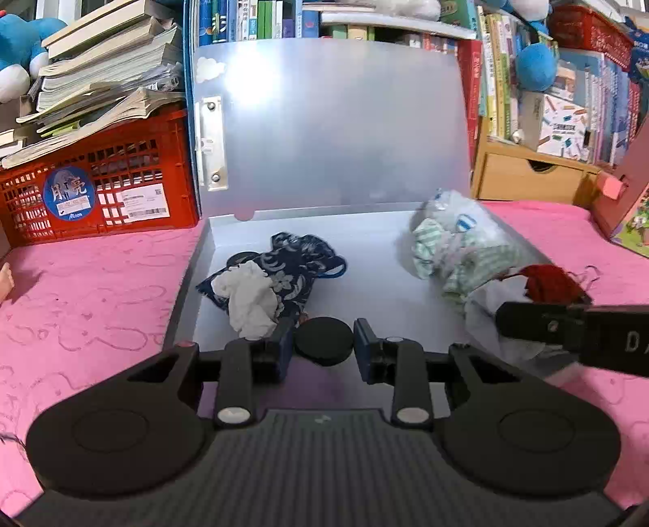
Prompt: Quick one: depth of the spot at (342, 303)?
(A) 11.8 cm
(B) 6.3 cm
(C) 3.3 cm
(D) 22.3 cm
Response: D

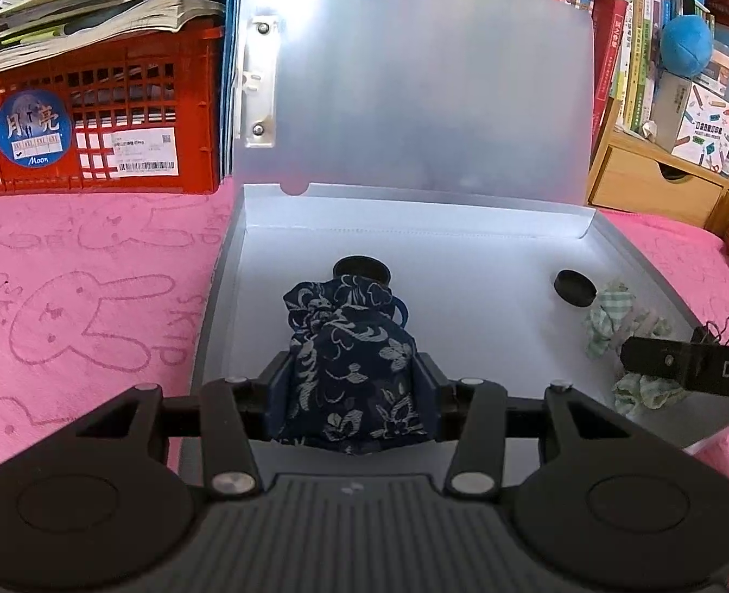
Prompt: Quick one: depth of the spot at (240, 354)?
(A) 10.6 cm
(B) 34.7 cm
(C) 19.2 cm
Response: C

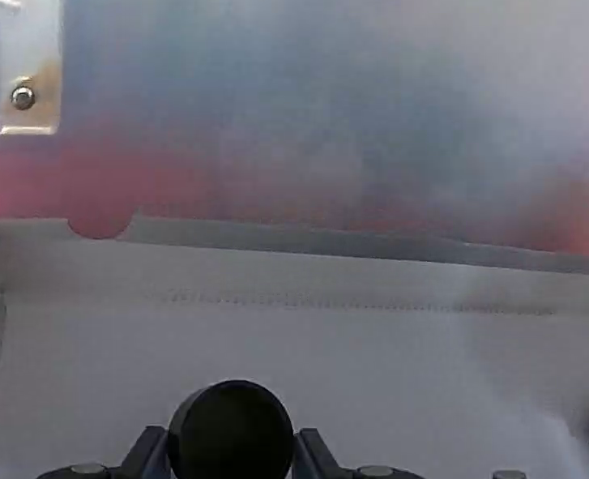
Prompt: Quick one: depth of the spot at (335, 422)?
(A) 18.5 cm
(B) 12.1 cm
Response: A

